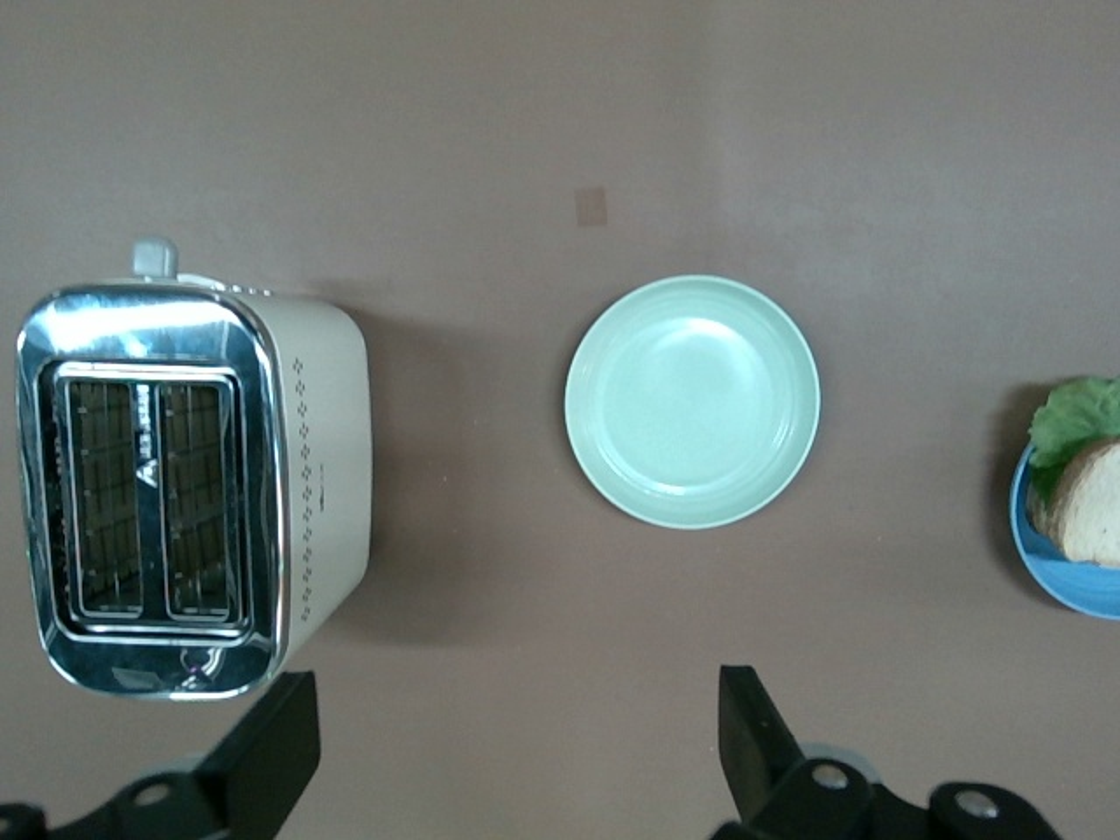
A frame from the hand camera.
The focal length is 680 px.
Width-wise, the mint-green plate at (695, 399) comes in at 20 centimetres.
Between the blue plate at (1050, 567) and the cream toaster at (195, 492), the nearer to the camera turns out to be the cream toaster.
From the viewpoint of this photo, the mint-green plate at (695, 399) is 54 centimetres away.
